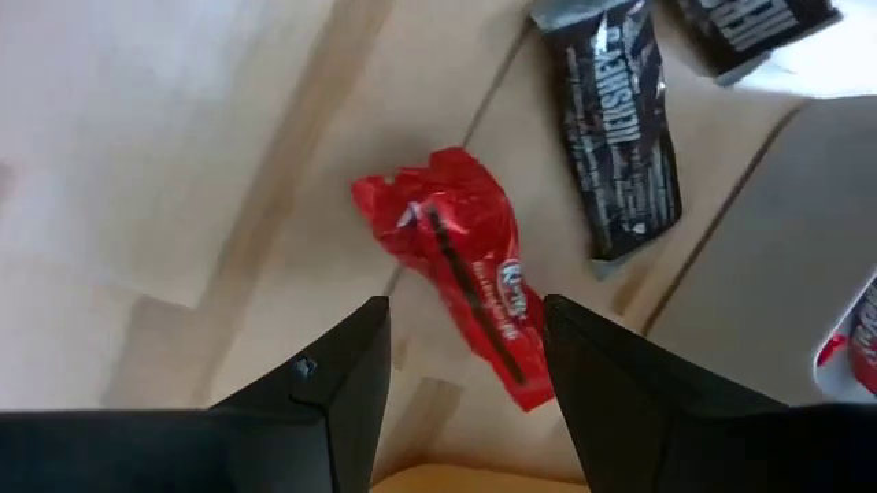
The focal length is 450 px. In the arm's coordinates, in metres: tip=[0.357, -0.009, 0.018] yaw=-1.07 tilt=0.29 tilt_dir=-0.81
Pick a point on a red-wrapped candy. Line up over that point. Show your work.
Red-wrapped candy: pixel (459, 267)
Where the gripper would land: (473, 312)
Offset right in the picture ≈ -0.003 m
Offset up in the picture ≈ 0.011 m
Picture right, in the arm's axes = (cos(yaw), sin(yaw)) = (cos(-1.07), sin(-1.07)) = (0.480, -0.877)
Picture up, in the arm's axes = (-sin(yaw), cos(yaw)) = (0.877, 0.480)
Move = offset right * picture right + offset up * picture up = -0.003 * (0.480, -0.877) + 0.011 * (0.877, 0.480) = (0.008, 0.008) m
Goal = tip + move = (0.357, -0.009) + (0.008, 0.008) = (0.365, -0.001) m
Length of the move = sqrt(0.008^2 + 0.008^2) = 0.011 m
Lined up before the move (within 0.02 m)? 0.011 < 0.02, so yes
